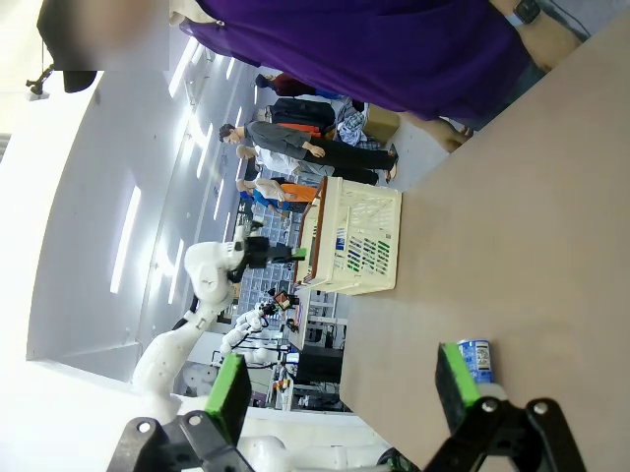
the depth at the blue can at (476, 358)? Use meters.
About 0.416 m.
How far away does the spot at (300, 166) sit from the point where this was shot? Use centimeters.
About 369.4 cm.
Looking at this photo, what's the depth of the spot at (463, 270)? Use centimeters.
About 55.5 cm.
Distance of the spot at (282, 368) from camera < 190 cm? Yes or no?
No.
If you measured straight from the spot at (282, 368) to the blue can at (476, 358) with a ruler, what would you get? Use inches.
About 131.3 in.
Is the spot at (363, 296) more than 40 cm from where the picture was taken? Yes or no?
Yes.
